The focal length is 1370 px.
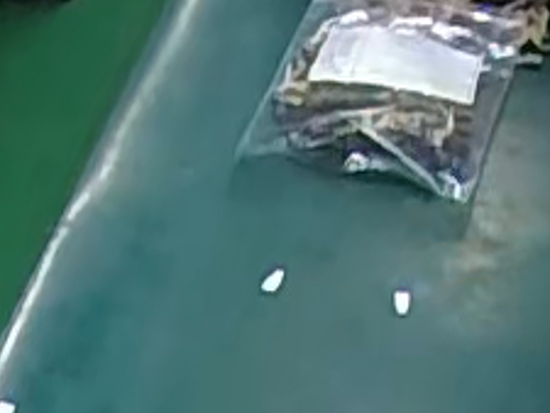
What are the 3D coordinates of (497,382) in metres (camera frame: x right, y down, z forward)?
(0.076, 0.060, 0.464)

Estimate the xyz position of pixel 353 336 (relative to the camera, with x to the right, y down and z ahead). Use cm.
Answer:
(2.7, 4.5, 47.4)

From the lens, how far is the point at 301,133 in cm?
53.9

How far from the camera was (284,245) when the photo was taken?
0.501m

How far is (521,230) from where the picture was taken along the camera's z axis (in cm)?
52.4

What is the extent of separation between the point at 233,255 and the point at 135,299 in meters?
0.042

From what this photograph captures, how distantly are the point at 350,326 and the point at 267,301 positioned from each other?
3.1 centimetres

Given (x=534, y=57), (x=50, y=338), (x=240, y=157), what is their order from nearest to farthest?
(x=50, y=338)
(x=240, y=157)
(x=534, y=57)

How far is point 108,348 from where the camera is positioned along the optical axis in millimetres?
455

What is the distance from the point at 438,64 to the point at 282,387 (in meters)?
0.187

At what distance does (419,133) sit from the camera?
1.746 ft

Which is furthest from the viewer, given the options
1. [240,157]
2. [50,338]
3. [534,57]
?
[534,57]

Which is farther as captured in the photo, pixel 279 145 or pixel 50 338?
pixel 279 145

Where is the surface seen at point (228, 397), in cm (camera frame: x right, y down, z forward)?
(-1.5, 6.2, 44.9)

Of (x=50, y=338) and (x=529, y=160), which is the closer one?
(x=50, y=338)

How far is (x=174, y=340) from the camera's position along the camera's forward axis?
1.521 ft

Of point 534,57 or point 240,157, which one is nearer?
point 240,157

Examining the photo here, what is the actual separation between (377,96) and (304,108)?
0.030m

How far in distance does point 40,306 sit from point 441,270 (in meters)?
0.145

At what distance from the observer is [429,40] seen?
598 millimetres

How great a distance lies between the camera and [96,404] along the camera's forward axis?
441mm

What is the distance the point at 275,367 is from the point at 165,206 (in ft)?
0.281

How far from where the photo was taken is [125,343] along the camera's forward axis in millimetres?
459
